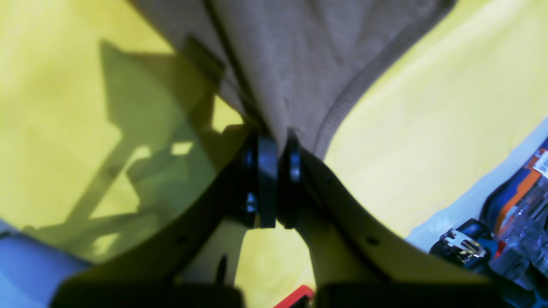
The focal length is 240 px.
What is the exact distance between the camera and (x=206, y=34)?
0.089 metres

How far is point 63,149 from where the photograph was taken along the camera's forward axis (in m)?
0.095

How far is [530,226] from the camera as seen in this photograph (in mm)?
306

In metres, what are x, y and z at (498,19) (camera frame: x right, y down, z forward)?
(0.141, -0.085, 0.145)

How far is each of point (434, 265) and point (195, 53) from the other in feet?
0.335

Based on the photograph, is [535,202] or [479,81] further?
[535,202]

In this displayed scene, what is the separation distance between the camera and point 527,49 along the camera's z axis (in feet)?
0.576

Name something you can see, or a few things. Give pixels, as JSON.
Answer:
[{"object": "shirt", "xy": [299, 56]}]

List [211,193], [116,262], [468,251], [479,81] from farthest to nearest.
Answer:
1. [468,251]
2. [479,81]
3. [211,193]
4. [116,262]

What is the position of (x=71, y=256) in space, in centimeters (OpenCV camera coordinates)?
(-10.8, 5.4, 12.3)

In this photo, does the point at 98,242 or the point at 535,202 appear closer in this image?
the point at 98,242

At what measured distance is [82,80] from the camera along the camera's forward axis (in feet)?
0.283

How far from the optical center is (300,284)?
23.6 centimetres

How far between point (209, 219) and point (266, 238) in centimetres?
12.1

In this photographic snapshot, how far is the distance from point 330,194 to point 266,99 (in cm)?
5.2

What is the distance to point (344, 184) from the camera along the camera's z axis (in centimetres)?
17.5

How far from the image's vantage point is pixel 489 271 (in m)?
0.294

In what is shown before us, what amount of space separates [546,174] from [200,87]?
0.458 m
